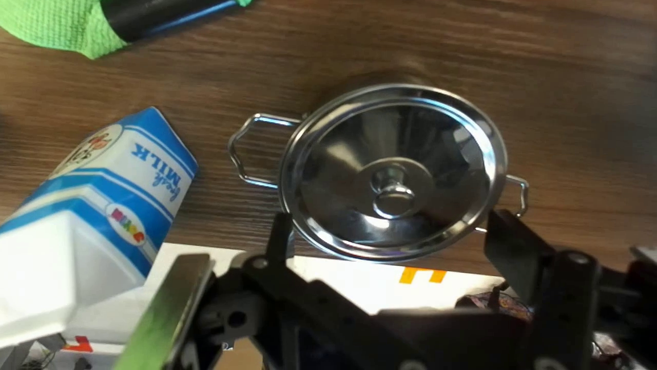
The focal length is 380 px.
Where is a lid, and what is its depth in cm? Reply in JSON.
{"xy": [393, 166], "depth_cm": 17.0}
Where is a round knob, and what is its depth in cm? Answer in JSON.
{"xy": [393, 199], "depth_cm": 17.8}
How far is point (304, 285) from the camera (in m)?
0.097
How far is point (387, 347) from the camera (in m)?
0.073
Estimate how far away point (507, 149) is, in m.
0.207
